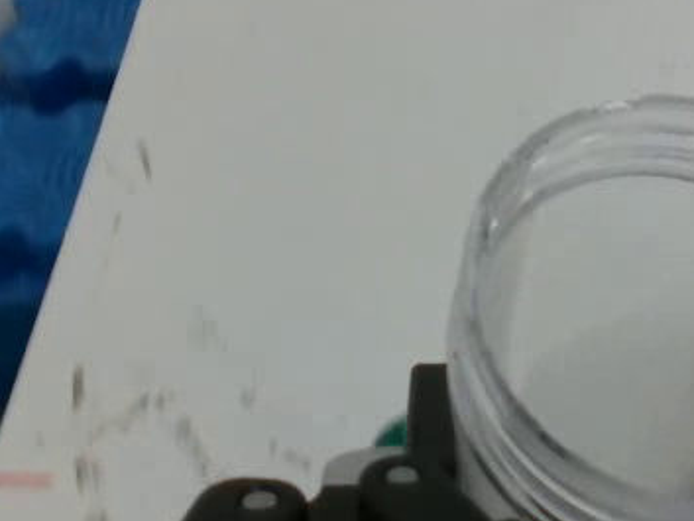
* **far object point column 431, row 219 vs point column 254, row 518:** point column 431, row 219
* **viewer distance to point column 158, row 26:** 30.1 inches
* **camera range to point column 376, row 79:** 27.5 inches
* **camera depth of point column 63, row 126:** 30.8 inches
* **camera depth of point column 388, row 276:** 23.9 inches
